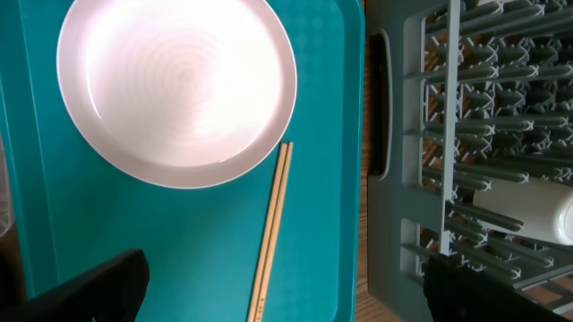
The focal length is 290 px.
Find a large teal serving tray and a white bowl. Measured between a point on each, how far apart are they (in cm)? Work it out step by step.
Large teal serving tray: at (92, 214), depth ≈ 24.8 cm
White bowl: at (177, 67), depth ≈ 25.0 cm
Gap in the image plane ≈ 14.6 cm
Depth gap = 25.0 - 24.8 = 0.2 cm
Total distance = √(gap in the image plane² + depth gap²) = √(14.6² + 0.2²) = 14.6 cm
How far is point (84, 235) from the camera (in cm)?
24.8
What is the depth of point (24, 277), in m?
0.237
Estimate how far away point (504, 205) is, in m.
0.318
